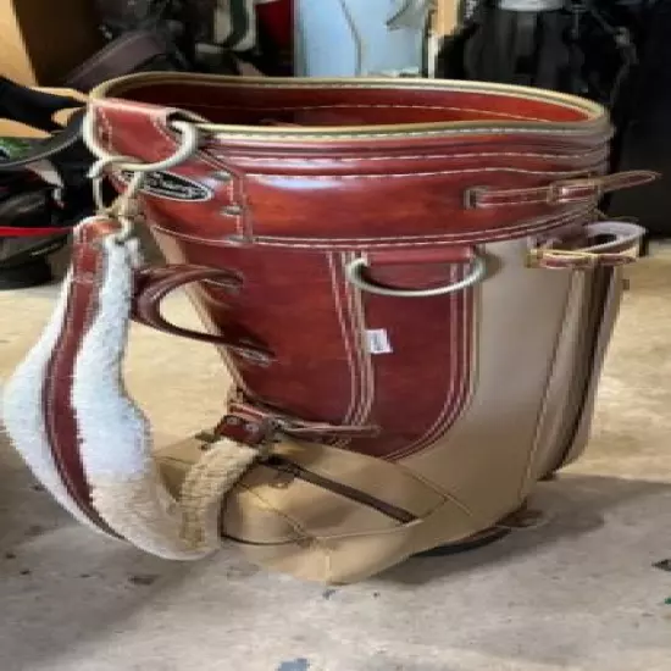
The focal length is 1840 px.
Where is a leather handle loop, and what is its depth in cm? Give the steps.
Pixel: (177, 279)
Endpoints: (136, 275), (272, 355)
Apparent size = sqrt((272 - 136)**2 + (355 - 275)**2) = 158 px
True size ~ 16.5 cm
Depth = focal length * true size / apparent size = 1840 * 16.5 / 158 = 192.2 cm
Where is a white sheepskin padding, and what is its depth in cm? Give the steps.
Pixel: (131, 438)
Endpoints: (104, 240), (179, 558)
Apparent size = sqrt((179 - 104)**2 + (558 - 240)**2) = 327 px
True size ~ 33.9 cm
Depth = focal length * true size / apparent size = 1840 * 33.9 / 327 = 190.8 cm
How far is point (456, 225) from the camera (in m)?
1.900
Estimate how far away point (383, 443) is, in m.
2.087
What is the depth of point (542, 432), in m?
2.142
